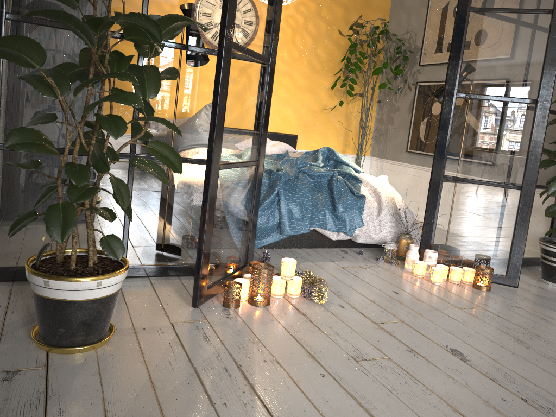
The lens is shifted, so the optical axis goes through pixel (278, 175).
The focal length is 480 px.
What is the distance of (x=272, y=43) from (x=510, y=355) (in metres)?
1.89

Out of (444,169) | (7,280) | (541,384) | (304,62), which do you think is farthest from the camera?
(304,62)

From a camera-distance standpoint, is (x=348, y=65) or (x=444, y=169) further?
(x=348, y=65)

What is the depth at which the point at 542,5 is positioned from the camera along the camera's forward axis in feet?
9.79

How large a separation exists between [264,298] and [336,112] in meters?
3.95

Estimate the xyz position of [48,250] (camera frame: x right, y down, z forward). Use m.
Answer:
(-1.12, 0.36, 2.33)

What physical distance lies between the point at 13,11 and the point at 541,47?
2.95 m

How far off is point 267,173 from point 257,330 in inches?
59.1

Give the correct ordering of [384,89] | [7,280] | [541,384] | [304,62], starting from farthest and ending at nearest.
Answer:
[384,89], [304,62], [7,280], [541,384]

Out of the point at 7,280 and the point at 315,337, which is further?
the point at 7,280

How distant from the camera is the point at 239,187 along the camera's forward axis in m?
2.47

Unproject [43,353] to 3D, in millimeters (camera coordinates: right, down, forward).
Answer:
(-822, 623, 1685)

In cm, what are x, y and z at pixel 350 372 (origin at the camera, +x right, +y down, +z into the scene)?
(27, 74, 180)

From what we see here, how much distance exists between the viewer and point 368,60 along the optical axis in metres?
5.65

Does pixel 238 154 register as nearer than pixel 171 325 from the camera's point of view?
No

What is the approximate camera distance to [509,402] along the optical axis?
1726 mm

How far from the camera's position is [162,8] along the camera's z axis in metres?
2.38

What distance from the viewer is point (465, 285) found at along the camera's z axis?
3.09 meters

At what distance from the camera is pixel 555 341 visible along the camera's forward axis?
234 centimetres

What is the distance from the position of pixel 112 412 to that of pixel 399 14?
5.59 metres

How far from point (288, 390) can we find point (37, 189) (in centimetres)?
149

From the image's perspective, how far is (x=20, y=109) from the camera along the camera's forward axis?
219 cm

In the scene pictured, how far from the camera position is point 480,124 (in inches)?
124
